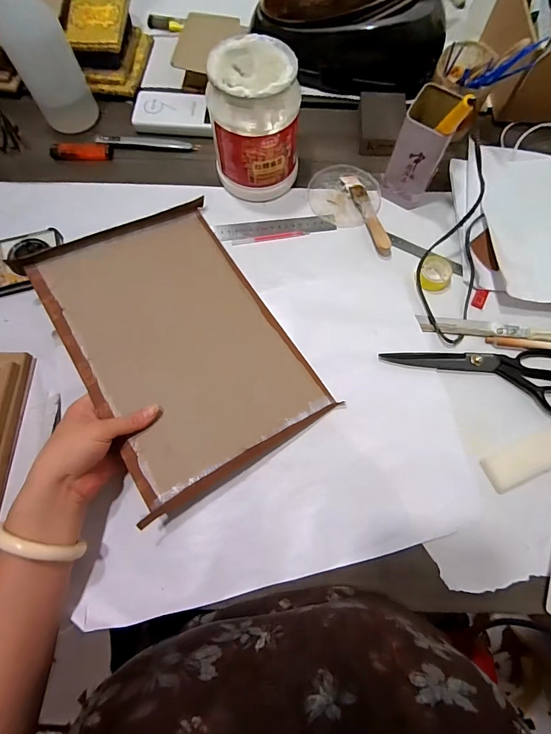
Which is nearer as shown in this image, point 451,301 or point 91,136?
point 451,301

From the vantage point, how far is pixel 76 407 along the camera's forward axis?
38.0 cm

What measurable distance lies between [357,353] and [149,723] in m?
0.374

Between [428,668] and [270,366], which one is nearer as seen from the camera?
[428,668]

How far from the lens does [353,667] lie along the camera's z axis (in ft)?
0.708

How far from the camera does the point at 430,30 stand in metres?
0.532

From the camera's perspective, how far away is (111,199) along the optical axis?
692 millimetres

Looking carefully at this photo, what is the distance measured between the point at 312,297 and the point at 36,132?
1.648 ft

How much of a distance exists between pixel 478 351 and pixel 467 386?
2.17 inches

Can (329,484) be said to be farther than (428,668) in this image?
Yes

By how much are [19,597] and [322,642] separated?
25.7 centimetres

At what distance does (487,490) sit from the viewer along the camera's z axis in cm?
39.7

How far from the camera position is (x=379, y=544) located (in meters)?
0.381

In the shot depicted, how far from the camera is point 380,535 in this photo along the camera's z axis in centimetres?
38.4

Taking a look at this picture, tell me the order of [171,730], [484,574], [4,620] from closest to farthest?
1. [171,730]
2. [4,620]
3. [484,574]

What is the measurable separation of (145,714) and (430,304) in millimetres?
479

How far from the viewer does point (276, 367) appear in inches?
17.29

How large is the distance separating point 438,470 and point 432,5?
0.619 metres

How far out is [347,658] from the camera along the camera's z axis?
22.2 cm

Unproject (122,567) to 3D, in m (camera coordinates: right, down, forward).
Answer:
(-0.154, 0.204, 0.367)

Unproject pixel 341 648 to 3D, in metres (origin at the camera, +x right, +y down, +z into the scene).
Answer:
(0.043, 0.183, 0.229)

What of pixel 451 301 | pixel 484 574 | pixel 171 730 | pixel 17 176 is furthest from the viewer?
pixel 17 176

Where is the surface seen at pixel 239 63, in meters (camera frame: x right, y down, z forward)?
(-0.043, -0.372, 0.462)
